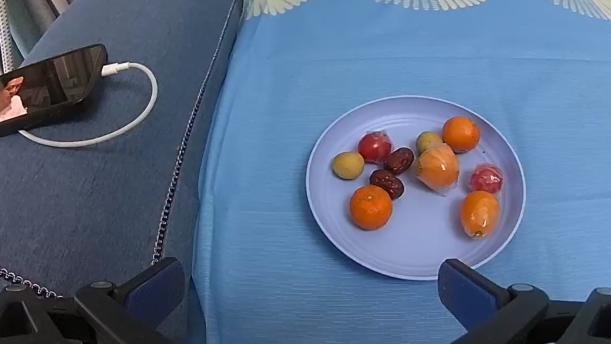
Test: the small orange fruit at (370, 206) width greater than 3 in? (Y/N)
N
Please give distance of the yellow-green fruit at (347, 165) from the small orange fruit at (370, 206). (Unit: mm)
~51 mm
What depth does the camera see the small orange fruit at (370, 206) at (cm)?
~31.8 cm
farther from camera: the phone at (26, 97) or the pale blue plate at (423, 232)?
the pale blue plate
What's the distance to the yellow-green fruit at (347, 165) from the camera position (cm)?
~35.4 cm
